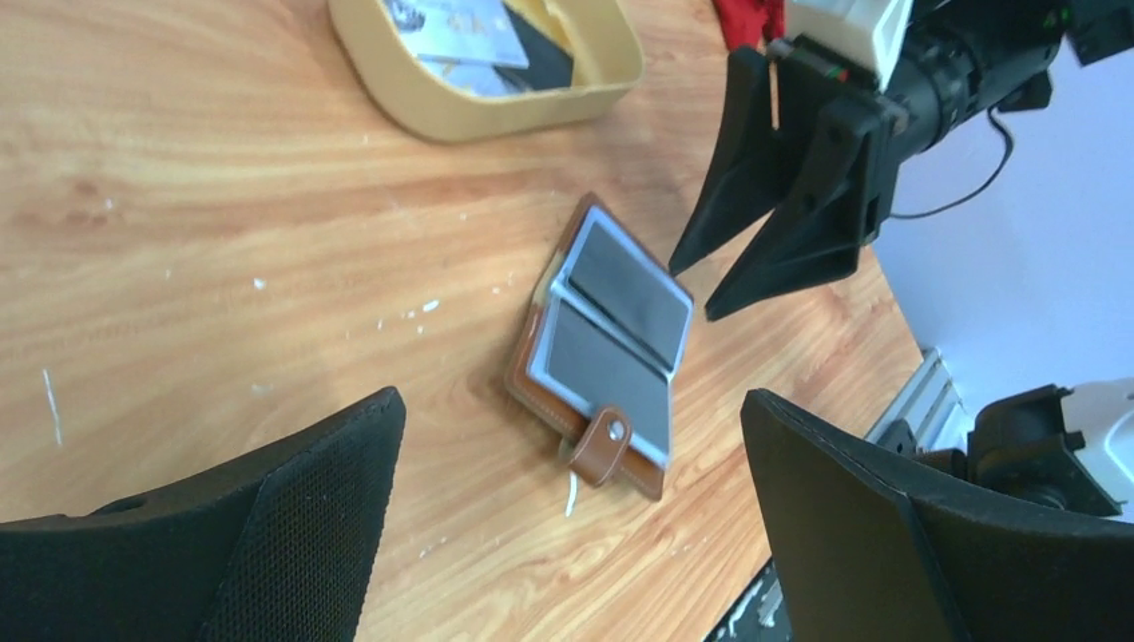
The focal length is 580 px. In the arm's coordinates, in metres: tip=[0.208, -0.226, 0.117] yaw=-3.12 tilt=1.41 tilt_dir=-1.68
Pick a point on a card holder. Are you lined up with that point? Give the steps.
Card holder: pixel (597, 357)
Where the gripper would land if it went straight down: (396, 474)
Gap right in the picture ≈ 0.086 m
Gap up in the picture ≈ 0.070 m
Picture right, in the arm's axes = (cos(yaw), sin(yaw)) = (cos(-3.12), sin(-3.12)) = (-1.000, -0.022)
Picture up, in the arm's axes = (-sin(yaw), cos(yaw)) = (0.022, -1.000)
Move = gap right · picture right + gap up · picture up = 0.086 · (-1.000, -0.022) + 0.070 · (0.022, -1.000) = (-0.084, -0.072) m
Target = tip + move = (0.208, -0.226) + (-0.084, -0.072) = (0.124, -0.298) m
Length of the move = √((-0.084)² + (-0.072)²) = 0.111 m
Lined up (within 0.02 m)? 0.111 ≥ 0.02, so no
